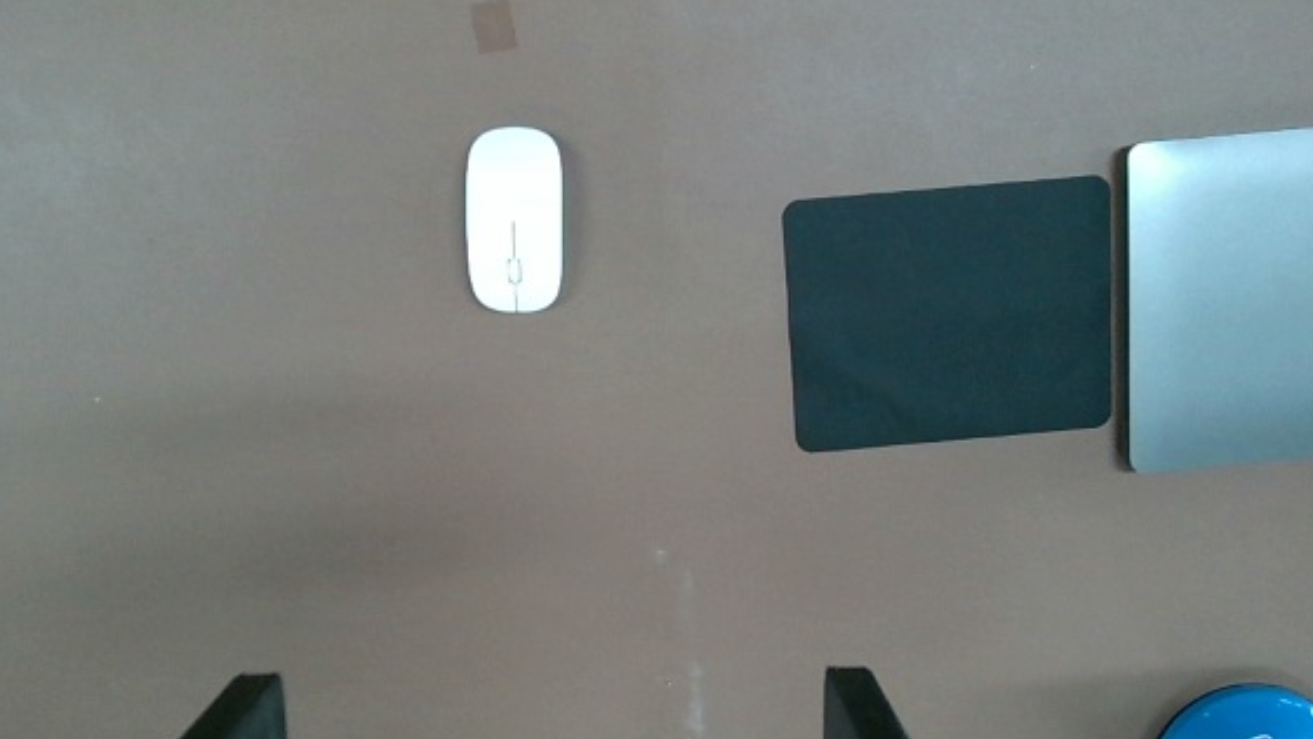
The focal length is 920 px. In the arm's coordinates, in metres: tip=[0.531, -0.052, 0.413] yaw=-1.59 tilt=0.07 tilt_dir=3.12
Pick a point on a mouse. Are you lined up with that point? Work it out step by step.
Mouse: pixel (511, 184)
Spot straight below the gripper: (600, 333)
Error right in the image ≈ -0.051 m
Error up in the image ≈ 0.094 m
Image right, in the arm's axes = (cos(yaw), sin(yaw)) = (cos(-1.59), sin(-1.59)) = (-0.019, -1.000)
Image up, in the arm's axes = (-sin(yaw), cos(yaw)) = (1.000, -0.019)
Move = error right · image right + error up · image up = -0.051 · (-0.019, -1.000) + 0.094 · (1.000, -0.019) = (0.095, 0.049) m
New position = tip + move = (0.531, -0.052) + (0.095, 0.049) = (0.626, -0.003) m
Length of the move = √(0.095² + 0.049²) = 0.107 m
Lined up (within 0.02 m)? 0.107 ≥ 0.02, so no
